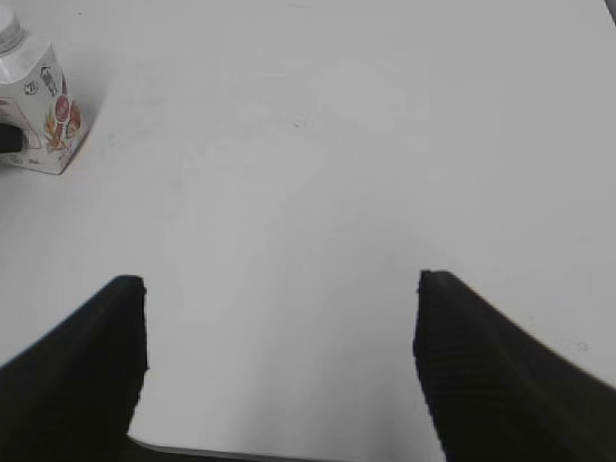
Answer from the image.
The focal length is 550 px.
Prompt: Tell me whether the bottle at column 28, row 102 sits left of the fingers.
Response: Yes

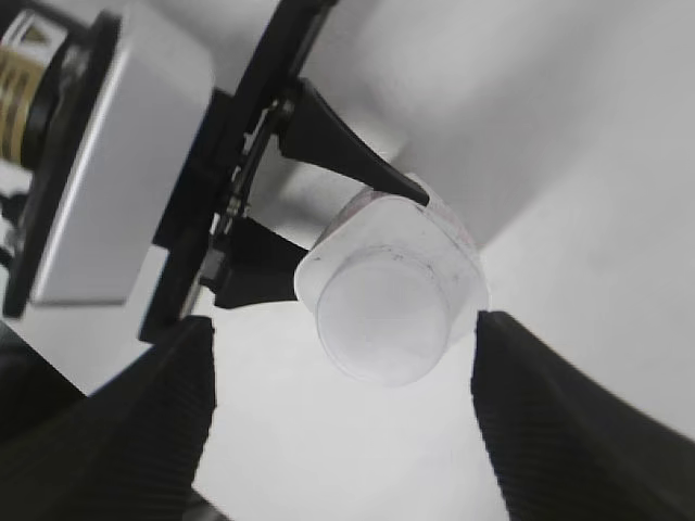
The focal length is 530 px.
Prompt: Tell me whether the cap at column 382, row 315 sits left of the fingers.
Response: No

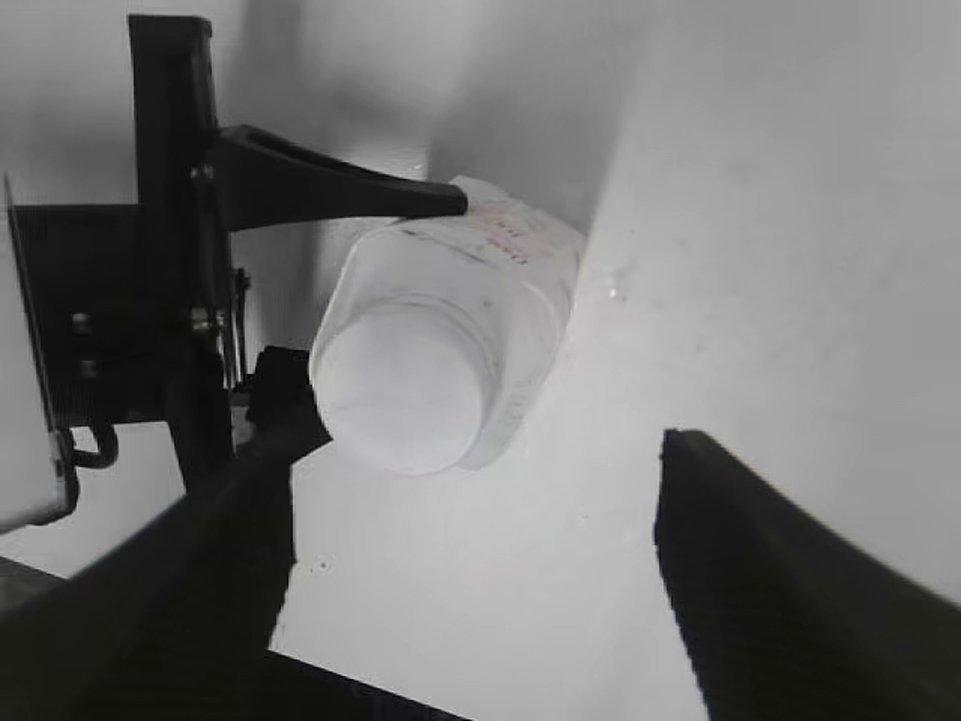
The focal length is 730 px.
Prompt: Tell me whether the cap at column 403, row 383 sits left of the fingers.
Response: Yes

